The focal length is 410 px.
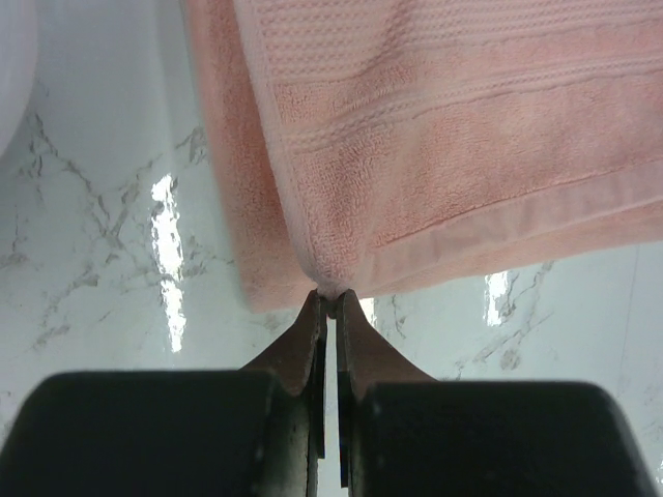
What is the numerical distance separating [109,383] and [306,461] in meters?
0.036

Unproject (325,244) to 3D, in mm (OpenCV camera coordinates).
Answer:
(-4, -2, 143)

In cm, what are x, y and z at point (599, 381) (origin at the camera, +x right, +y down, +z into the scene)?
(15.9, 8.0, 24.3)

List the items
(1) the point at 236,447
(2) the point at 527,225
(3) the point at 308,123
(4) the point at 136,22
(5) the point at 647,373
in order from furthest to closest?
(5) the point at 647,373, (2) the point at 527,225, (4) the point at 136,22, (3) the point at 308,123, (1) the point at 236,447

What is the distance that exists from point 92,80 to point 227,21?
5.5 cm

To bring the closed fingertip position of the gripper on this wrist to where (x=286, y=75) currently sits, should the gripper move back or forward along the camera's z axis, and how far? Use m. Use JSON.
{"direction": "back", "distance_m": 0.026}

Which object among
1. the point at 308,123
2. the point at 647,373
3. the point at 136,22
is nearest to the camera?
the point at 308,123

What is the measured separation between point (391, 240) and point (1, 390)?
0.173m

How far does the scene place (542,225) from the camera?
0.187 m

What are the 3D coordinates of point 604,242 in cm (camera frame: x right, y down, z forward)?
(14.4, -0.4, 21.7)

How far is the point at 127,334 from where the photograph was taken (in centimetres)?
17.4

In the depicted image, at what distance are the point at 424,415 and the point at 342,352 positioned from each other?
0.201ft

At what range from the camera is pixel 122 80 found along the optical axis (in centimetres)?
15.3

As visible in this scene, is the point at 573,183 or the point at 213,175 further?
the point at 573,183

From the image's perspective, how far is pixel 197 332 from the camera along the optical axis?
0.593 ft

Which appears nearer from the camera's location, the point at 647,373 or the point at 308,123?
the point at 308,123

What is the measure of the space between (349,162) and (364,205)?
17mm

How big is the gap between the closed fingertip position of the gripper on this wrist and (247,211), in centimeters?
5.1

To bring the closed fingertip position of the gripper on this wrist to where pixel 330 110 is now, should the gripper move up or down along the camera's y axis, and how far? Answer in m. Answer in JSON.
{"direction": "up", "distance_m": 0.064}

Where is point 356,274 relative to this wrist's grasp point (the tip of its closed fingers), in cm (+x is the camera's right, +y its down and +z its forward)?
(0.9, -0.9, 0.5)

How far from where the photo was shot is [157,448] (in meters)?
0.030

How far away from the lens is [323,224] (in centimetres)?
14.1

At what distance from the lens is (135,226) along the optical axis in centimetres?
16.5

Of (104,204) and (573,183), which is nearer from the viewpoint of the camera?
(104,204)

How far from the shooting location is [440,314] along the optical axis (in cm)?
20.7

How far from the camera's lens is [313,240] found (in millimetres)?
142
